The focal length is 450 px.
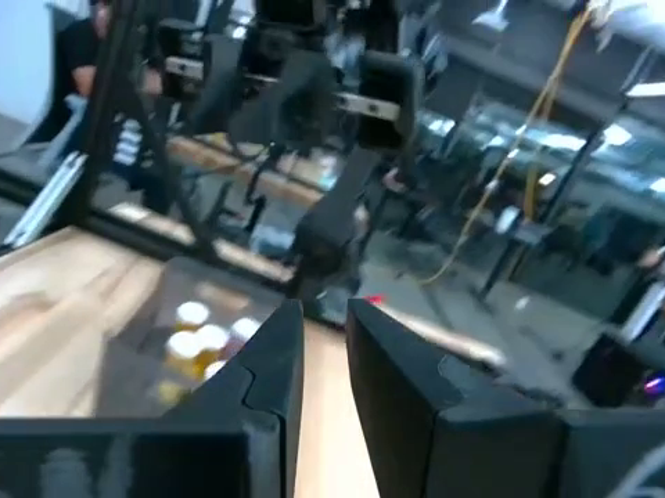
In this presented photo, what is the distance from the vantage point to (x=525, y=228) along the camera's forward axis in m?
4.63

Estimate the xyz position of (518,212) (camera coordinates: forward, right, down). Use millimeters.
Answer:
(4605, 1821, -363)

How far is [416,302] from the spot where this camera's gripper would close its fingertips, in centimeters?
376.0

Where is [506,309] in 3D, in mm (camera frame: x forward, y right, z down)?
(4667, 1723, 601)

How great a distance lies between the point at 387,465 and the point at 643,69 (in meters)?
5.34

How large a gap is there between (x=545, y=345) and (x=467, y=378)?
457.1 cm

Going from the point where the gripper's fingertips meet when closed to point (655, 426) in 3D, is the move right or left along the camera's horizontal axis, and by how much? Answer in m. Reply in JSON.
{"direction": "right", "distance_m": 0.025}

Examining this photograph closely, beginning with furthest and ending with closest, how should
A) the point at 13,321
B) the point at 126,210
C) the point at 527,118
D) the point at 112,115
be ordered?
the point at 527,118, the point at 126,210, the point at 112,115, the point at 13,321

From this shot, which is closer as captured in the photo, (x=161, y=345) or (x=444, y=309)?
(x=161, y=345)

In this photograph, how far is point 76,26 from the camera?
190.6 cm

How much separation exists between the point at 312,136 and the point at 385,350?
0.22 m

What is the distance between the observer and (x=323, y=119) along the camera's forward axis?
279mm

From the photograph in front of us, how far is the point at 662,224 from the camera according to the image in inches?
184.06

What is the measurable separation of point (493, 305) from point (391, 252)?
1.14 meters

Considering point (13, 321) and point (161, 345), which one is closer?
point (13, 321)

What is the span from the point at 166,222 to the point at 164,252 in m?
0.16

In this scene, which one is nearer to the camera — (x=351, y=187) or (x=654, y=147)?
(x=351, y=187)

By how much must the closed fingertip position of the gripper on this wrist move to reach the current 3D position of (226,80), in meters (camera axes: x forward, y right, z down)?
(0.165, -0.066, -0.123)

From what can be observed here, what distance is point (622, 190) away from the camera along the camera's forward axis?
4.59 m

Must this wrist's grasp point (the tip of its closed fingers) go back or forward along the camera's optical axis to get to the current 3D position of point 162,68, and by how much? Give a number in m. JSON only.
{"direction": "forward", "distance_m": 0.193}

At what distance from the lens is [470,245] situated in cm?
473.6

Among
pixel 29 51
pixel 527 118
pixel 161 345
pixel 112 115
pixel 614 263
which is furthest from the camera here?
pixel 614 263

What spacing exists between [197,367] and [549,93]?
15.632ft

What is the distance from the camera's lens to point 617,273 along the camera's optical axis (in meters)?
4.79

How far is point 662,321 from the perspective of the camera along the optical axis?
365.3 centimetres

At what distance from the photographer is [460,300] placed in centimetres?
439.2

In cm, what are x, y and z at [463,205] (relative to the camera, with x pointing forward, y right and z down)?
(458.7, 128.2, -43.3)
